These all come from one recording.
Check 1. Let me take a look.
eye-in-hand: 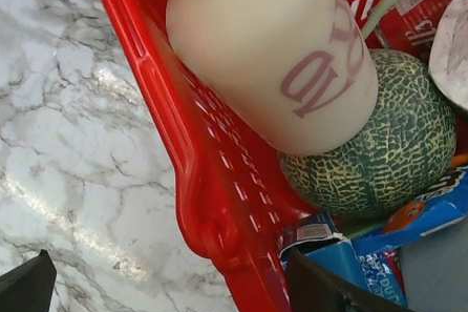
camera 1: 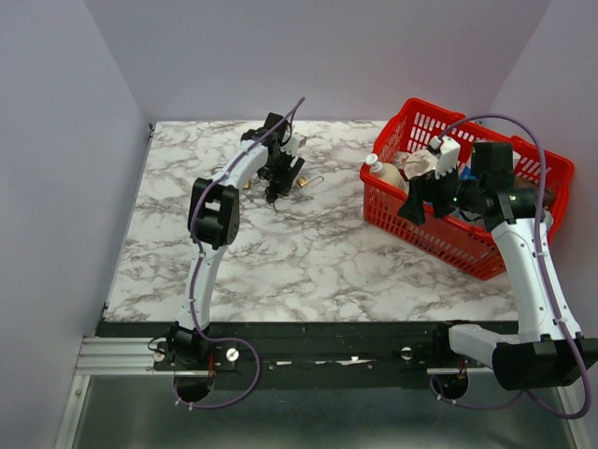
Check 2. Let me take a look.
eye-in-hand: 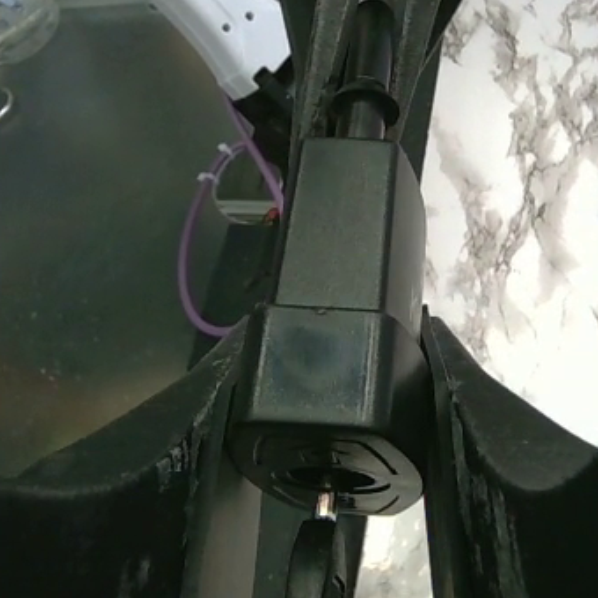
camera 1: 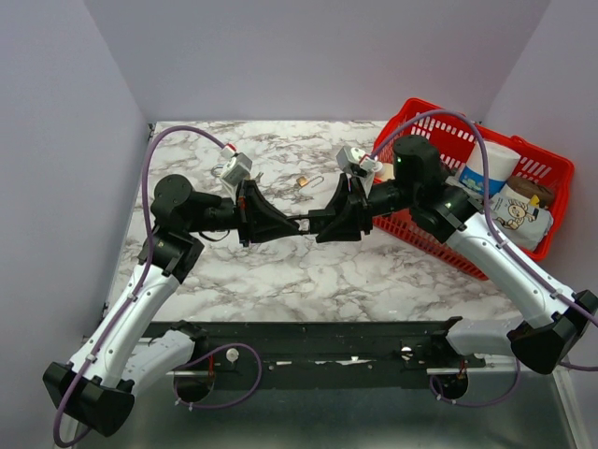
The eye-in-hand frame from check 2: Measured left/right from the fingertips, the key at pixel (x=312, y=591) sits 0.3 cm to the left.
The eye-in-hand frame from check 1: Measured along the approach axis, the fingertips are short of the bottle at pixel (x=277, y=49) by 7.8 cm.
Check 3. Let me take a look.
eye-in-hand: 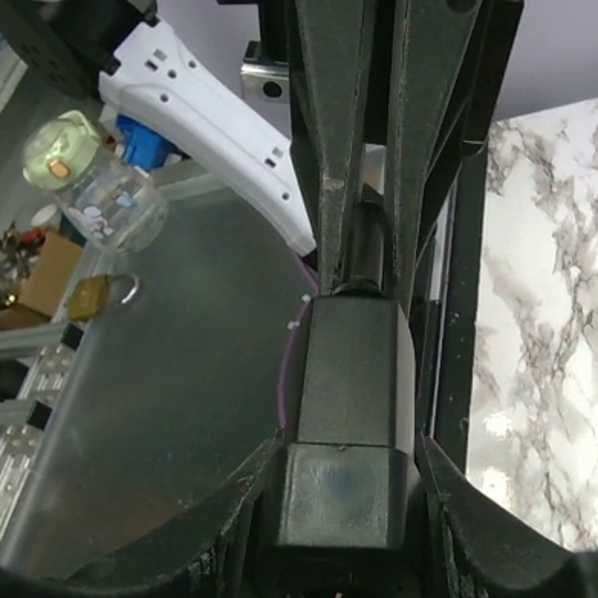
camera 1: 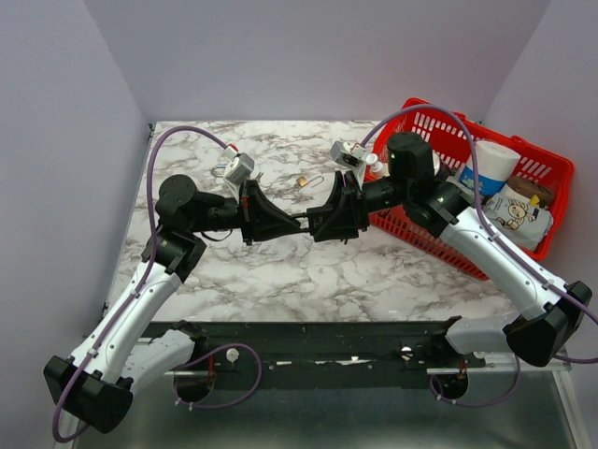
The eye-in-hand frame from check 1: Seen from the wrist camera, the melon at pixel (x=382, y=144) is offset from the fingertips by 12.6 cm to the right.
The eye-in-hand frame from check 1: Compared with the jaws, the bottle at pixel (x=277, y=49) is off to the right.
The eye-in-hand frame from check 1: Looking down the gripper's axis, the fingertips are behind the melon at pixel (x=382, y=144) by 10.7 cm.
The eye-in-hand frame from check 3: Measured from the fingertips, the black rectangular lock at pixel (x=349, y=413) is 4.6 cm away.
